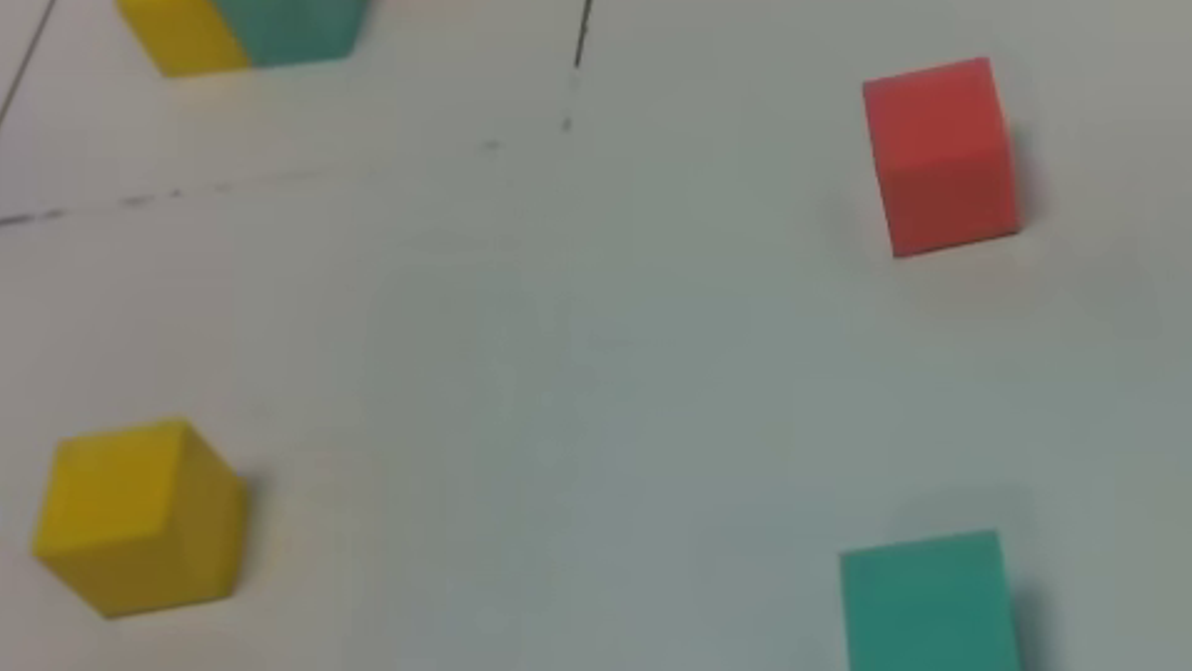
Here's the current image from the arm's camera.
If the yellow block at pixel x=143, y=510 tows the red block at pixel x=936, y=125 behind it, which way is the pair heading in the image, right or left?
Left.
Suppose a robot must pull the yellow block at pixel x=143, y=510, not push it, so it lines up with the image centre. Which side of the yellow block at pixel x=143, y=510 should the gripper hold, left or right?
Right.
